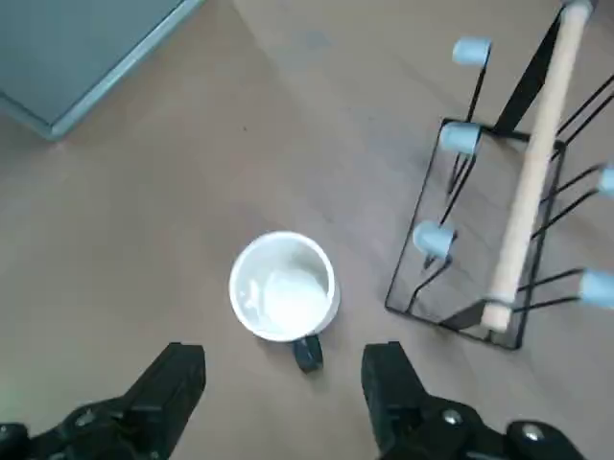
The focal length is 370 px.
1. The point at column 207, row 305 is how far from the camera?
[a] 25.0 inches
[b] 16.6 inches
b
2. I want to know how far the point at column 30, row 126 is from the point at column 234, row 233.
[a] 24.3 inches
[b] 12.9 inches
b
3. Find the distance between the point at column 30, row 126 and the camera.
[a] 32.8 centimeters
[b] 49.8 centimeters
b
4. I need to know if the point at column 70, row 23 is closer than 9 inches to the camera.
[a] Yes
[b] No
b
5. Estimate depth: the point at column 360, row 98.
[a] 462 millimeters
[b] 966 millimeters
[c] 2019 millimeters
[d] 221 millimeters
a
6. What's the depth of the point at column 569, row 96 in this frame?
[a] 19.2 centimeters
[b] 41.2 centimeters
b
